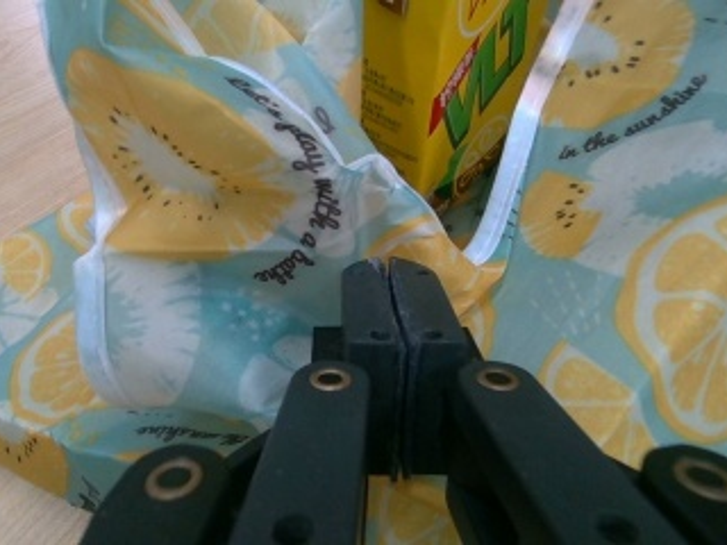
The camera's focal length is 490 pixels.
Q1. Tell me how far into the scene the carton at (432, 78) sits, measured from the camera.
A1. 0.151 m

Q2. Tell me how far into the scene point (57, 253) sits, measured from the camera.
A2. 0.181 m

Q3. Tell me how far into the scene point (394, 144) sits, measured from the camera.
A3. 0.170 m

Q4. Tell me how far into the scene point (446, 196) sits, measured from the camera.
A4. 0.195 m

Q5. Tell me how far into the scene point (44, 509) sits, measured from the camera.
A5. 0.138 m

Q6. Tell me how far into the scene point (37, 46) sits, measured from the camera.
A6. 0.274 m

